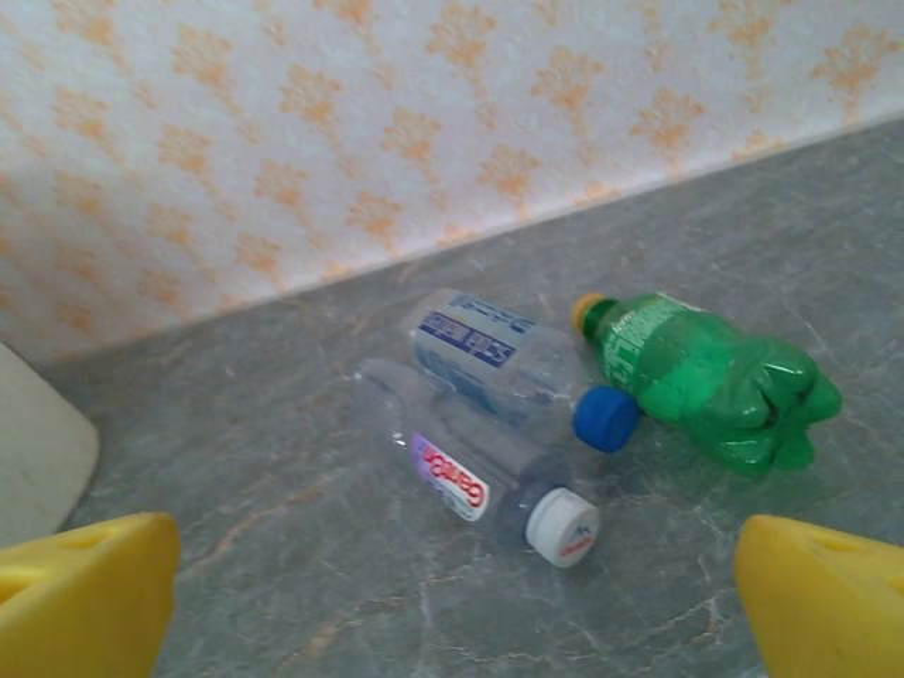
Question: If you crop this photo from the bottom edge upward, is the blue cap located at <606, 420> the last of the two to be cut away, compared with the white cap located at <562, 527>?
(A) yes (B) no
Answer: A

Question: In a top-to-bottom list of what's in the photo, would the blue cap located at <606, 420> be placed ahead of the yellow cap located at <582, 310>?
(A) no (B) yes
Answer: A

